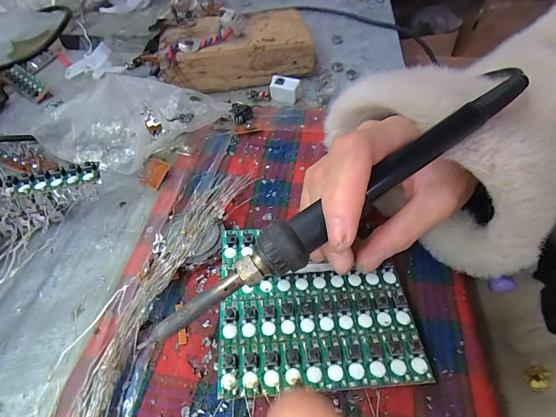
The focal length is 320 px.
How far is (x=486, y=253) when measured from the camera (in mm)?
162

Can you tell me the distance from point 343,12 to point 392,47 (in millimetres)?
114

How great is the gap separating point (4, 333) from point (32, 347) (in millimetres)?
20

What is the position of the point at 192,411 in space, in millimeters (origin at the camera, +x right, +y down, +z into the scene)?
(-39, 94, 147)

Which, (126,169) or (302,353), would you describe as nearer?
(302,353)

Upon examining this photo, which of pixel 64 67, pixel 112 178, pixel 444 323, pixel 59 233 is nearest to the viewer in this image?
pixel 444 323

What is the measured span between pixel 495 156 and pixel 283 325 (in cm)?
12.5

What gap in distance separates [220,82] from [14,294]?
0.769 ft

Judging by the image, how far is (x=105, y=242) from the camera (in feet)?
0.688

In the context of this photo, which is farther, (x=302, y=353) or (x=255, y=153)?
(x=255, y=153)

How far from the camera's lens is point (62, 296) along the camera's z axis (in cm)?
18.7

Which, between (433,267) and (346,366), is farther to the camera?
(433,267)

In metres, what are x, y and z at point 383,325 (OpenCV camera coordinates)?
(0.051, 0.057, 0.158)

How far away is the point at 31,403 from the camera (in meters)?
0.153

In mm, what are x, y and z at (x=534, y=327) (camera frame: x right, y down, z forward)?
(189, 87, 240)

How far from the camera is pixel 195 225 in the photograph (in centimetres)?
19.7

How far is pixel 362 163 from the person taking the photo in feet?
0.424

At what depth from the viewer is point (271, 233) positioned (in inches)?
5.32

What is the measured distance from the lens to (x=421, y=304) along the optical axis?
0.178 m

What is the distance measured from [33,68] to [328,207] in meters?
0.385

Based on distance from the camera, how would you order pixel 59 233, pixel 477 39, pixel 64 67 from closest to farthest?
pixel 59 233 < pixel 64 67 < pixel 477 39

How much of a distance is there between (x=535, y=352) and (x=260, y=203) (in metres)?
0.223

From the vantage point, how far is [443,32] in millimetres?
1503
